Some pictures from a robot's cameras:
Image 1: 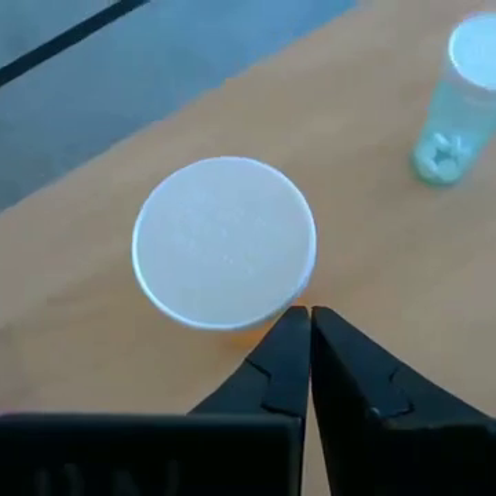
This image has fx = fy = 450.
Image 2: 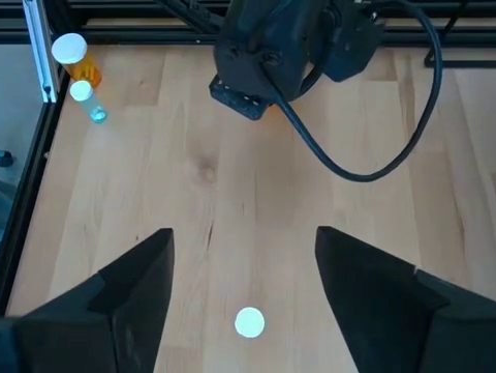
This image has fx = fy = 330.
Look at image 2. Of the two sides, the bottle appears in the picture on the left.
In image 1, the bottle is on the right.
